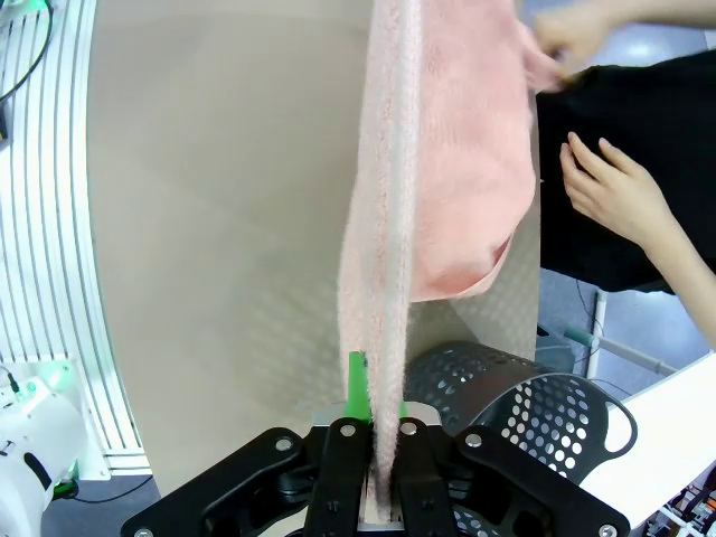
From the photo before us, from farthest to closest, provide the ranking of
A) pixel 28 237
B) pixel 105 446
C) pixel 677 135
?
pixel 105 446 → pixel 28 237 → pixel 677 135

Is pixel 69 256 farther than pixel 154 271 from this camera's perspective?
Yes

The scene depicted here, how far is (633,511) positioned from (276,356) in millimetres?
1210

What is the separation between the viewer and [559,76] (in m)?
0.43

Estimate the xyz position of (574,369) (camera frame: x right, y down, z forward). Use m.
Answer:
(1.082, 0.471, 1.812)

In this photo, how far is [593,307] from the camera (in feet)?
5.98

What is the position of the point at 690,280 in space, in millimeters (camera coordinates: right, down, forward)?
(399, 5, 372)

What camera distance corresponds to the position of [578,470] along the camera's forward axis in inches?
16.98

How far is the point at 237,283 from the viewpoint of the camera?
1.513 feet

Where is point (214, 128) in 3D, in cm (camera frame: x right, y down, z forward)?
(-16.6, -16.9, 42.1)

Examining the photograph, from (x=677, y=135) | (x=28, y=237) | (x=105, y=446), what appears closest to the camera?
(x=677, y=135)

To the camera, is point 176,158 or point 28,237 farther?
point 28,237

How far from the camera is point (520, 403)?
54.7cm

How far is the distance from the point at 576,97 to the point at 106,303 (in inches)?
26.93

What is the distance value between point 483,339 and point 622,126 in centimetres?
36.1

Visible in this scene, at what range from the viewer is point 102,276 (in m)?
0.41

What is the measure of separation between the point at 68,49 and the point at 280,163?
0.44 metres

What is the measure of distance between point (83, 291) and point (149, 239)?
0.23m

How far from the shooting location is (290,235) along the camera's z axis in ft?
1.54

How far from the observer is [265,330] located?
481 mm

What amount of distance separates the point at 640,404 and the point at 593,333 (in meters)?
1.19

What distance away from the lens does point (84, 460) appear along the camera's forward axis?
559 mm

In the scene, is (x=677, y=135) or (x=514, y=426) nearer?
(x=677, y=135)
